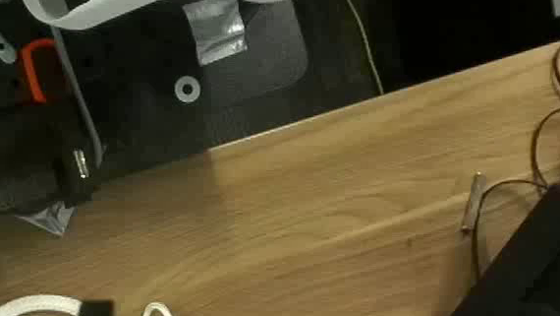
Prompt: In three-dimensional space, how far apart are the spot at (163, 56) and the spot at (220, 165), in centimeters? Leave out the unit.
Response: 17.7

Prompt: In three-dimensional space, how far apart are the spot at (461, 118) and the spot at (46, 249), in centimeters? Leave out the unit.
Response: 43.3

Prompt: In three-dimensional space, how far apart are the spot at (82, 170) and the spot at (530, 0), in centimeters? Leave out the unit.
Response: 92.8

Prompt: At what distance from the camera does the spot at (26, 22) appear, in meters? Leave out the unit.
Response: 0.477

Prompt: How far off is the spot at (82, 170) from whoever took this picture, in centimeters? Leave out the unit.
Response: 48.9

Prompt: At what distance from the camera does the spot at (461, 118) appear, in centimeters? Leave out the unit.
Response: 77.1

